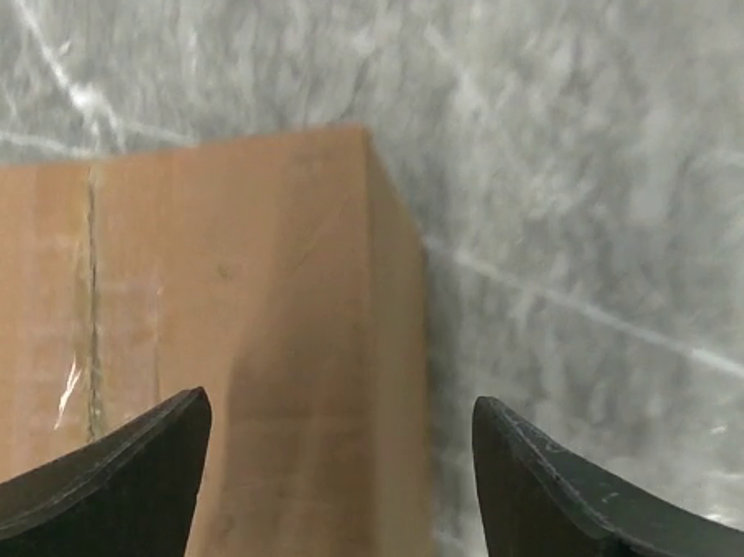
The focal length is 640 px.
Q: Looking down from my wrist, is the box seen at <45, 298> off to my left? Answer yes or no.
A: Yes.
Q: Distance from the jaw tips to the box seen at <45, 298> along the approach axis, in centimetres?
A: Approx. 4.1cm.
